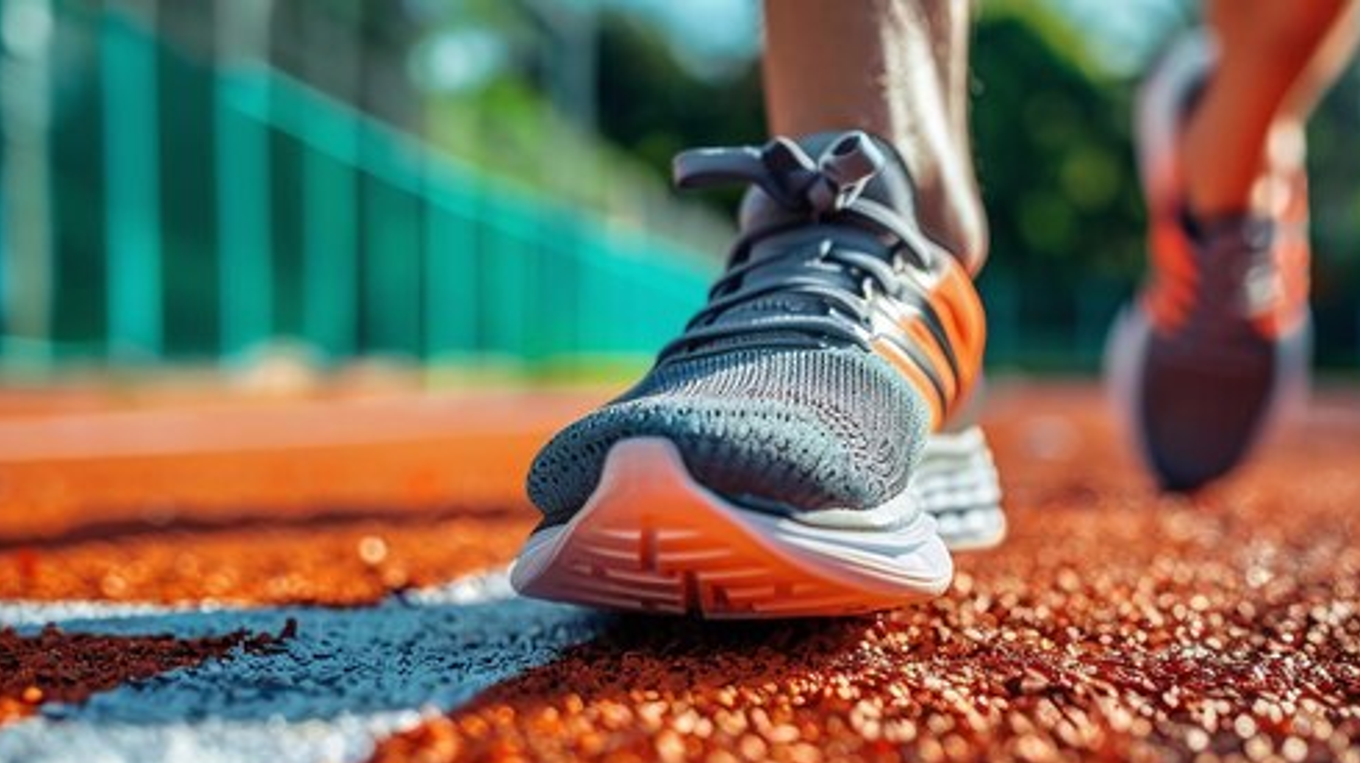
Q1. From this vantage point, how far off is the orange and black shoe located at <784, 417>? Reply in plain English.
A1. Its depth is about 0.642 meters.

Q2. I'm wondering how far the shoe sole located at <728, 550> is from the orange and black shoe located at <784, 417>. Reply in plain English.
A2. Close to 0.042 meters.

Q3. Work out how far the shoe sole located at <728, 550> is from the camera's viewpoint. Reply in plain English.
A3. It's roughly 0.625 meters from the lens.

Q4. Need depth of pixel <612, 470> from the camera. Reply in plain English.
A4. Approximately 0.623 meters.

